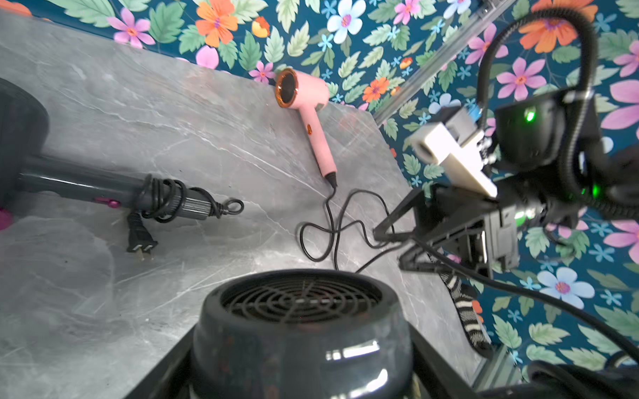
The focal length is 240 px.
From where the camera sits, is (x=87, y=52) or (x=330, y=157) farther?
(x=330, y=157)

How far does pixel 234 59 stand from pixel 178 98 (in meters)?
0.164

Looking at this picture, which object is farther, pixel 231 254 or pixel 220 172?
pixel 220 172

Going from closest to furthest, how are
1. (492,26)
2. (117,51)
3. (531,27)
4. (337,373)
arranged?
(337,373) → (117,51) → (531,27) → (492,26)

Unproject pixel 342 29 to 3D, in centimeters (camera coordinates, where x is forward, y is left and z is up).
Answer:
(52.4, -4.8, 35.3)

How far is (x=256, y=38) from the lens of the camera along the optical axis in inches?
18.31

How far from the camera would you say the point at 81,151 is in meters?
0.263

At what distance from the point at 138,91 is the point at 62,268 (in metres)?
0.251

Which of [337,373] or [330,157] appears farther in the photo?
[330,157]

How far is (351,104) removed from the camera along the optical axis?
757 millimetres

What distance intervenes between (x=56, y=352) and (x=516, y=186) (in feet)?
1.435

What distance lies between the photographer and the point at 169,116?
1.163ft

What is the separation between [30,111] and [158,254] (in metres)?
0.172

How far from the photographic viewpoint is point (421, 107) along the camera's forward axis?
771 mm

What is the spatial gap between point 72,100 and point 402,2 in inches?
24.52

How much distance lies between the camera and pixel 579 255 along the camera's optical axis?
0.544m

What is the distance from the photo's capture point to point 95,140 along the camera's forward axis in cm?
27.8

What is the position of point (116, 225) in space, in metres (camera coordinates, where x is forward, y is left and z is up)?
(0.254, 0.229, -0.027)

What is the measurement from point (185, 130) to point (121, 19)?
0.191 meters

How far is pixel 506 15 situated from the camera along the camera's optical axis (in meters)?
0.609

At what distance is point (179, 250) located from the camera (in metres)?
0.281

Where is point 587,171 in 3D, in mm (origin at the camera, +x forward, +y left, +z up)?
(221, -236, 23)

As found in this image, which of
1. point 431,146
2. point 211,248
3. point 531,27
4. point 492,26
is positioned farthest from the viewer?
point 492,26
